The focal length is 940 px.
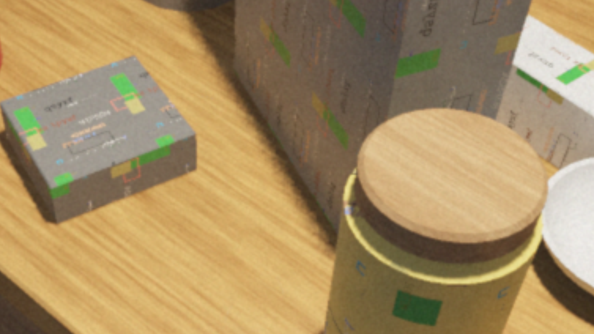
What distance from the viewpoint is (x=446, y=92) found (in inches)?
15.79

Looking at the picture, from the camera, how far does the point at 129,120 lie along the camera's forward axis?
492 mm

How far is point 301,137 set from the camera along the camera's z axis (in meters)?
0.49

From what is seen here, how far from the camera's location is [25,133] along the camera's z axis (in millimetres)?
480

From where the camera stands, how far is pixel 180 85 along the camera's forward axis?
0.56m
